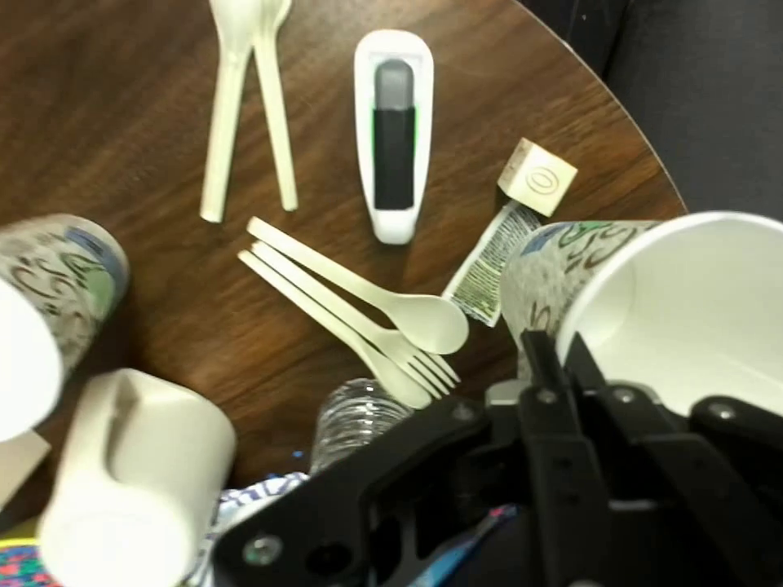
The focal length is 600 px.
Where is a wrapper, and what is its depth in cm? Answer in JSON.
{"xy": [487, 273], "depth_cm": 36.9}
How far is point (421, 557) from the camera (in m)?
0.112
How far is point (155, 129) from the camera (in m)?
0.327
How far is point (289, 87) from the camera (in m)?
0.325
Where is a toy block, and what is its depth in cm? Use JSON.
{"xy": [538, 178], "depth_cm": 32.9}
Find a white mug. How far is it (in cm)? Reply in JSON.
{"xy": [183, 433], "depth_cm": 35.5}
